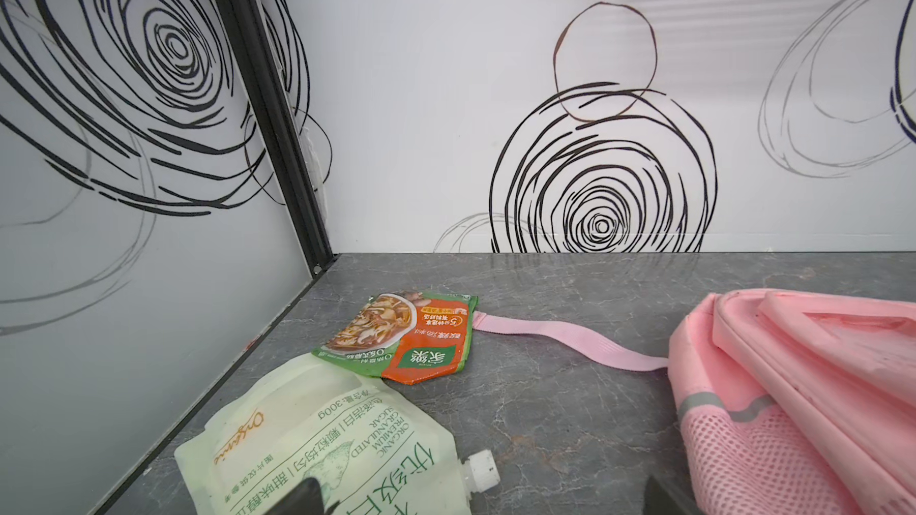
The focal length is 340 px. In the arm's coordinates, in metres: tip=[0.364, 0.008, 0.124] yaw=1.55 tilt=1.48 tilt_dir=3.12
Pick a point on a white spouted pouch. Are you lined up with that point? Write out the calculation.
White spouted pouch: pixel (339, 452)
Where the gripper would land if lowered straight down: below the image
Offset right in the image ≈ -0.098 m
Offset up in the image ≈ 0.092 m
Image right, in the arm's axes = (cos(yaw), sin(yaw)) = (cos(1.55), sin(1.55)) = (0.021, 1.000)
Image up, in the arm's axes = (-sin(yaw), cos(yaw)) = (-1.000, 0.021)
Move = offset right × image right + offset up × image up = -0.098 × (0.021, 1.000) + 0.092 × (-1.000, 0.021) = (-0.094, -0.096) m
New position = tip + move = (0.364, 0.008) + (-0.094, -0.096) = (0.270, -0.088) m
Length of the move = √((-0.094)² + (-0.096)²) = 0.134 m
Lined up (within 0.02 m)? 0.134 ≥ 0.02, so no
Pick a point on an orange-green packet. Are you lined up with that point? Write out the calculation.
Orange-green packet: pixel (406, 336)
Where the gripper would land if lowered straight down: below the image
Offset right in the image ≈ -0.070 m
Offset up in the image ≈ 0.195 m
Image right, in the arm's axes = (cos(yaw), sin(yaw)) = (cos(1.55), sin(1.55)) = (0.021, 1.000)
Image up, in the arm's axes = (-sin(yaw), cos(yaw)) = (-1.000, 0.021)
Move = offset right × image right + offset up × image up = -0.070 × (0.021, 1.000) + 0.195 × (-1.000, 0.021) = (-0.196, -0.066) m
New position = tip + move = (0.364, 0.008) + (-0.196, -0.066) = (0.168, -0.058) m
Length of the move = √((-0.196)² + (-0.066)²) = 0.207 m
Lined up (within 0.02 m)? 0.207 ≥ 0.02, so no
